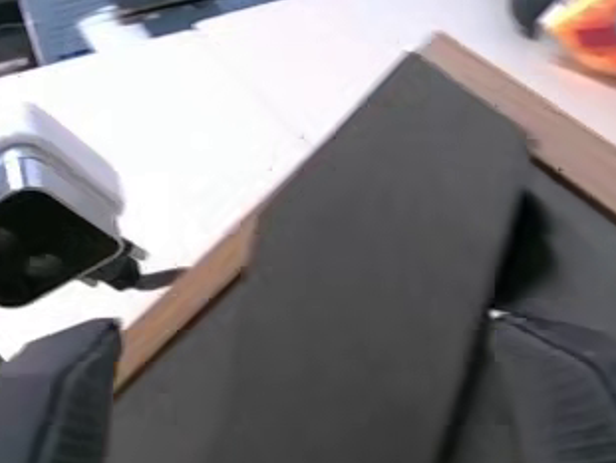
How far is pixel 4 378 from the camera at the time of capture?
7.8 cm

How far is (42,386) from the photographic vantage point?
0.074 m

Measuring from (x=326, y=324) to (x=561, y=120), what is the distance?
0.057 metres

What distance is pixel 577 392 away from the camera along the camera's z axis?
0.083 metres

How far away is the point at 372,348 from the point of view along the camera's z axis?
131 millimetres

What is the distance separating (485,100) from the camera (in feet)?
0.503

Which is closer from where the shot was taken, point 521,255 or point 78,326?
point 78,326

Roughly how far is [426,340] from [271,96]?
50.0 cm

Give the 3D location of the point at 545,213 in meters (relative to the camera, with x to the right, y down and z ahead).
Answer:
(0.040, -0.003, 0.138)

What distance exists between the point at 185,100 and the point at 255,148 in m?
0.103

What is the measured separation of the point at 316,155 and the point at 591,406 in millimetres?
97

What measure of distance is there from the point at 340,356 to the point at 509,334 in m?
0.040

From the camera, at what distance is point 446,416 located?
119 mm

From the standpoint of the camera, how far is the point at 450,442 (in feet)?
0.387

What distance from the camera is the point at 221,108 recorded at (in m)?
0.603

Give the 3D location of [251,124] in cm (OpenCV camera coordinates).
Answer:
(-4.2, -7.8, 57.7)

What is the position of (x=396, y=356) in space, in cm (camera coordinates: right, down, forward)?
(1.4, 2.0, 12.8)

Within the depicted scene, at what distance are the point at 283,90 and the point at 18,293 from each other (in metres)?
0.439

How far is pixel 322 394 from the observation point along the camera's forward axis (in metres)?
0.132
